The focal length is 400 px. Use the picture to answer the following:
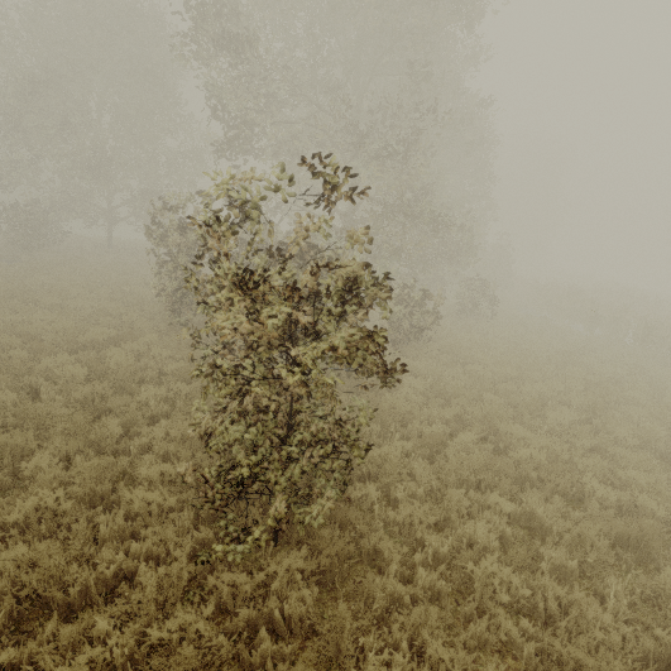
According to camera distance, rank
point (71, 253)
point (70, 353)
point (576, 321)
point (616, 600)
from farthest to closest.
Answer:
point (71, 253) > point (576, 321) > point (70, 353) > point (616, 600)

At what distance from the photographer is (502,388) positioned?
10.3 meters

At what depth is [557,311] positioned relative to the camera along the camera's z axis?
23.7 meters

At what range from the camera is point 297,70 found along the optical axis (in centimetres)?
1739

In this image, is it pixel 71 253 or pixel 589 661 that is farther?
pixel 71 253

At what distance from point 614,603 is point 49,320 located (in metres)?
14.2

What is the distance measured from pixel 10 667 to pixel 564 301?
83.8 ft

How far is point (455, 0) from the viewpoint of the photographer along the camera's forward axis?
1516cm

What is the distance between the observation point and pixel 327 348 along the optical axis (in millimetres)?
3134

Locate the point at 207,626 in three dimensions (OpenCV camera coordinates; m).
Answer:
(-1.17, 2.68, 3.63)

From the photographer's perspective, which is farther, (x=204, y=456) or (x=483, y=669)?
(x=204, y=456)

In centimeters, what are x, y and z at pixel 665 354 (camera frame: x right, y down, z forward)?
(1497, 89, 1748)

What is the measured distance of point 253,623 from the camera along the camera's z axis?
4.02 m

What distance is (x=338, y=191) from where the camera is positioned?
3352 mm

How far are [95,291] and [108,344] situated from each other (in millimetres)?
5686

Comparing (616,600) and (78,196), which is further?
(78,196)

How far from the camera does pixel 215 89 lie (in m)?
14.3

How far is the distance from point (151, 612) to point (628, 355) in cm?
1717

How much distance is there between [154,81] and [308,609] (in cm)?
2679

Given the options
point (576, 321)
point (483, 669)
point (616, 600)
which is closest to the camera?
point (483, 669)

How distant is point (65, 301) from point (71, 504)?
11.5m

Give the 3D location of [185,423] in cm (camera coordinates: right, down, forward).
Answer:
(-245, 148, 670)
